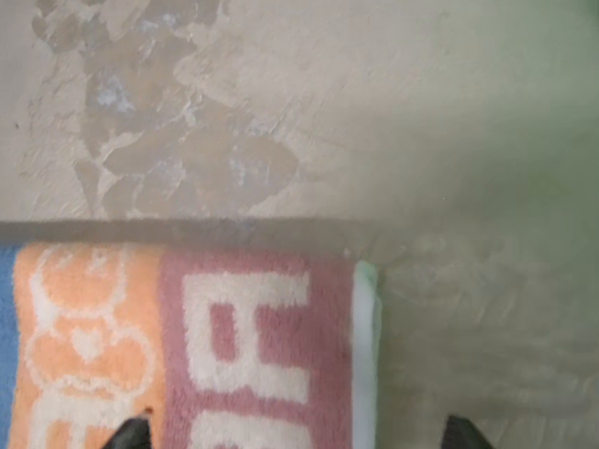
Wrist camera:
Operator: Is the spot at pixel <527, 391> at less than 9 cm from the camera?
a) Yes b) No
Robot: b
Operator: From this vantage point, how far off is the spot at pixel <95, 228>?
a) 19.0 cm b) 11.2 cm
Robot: a
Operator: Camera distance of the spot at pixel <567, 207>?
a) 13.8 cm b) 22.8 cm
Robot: a
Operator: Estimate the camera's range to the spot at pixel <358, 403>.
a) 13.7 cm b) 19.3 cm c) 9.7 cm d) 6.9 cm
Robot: a
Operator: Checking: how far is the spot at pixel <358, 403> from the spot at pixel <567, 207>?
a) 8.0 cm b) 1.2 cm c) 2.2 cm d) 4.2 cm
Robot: a
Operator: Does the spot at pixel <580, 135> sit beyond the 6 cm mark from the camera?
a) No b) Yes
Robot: b
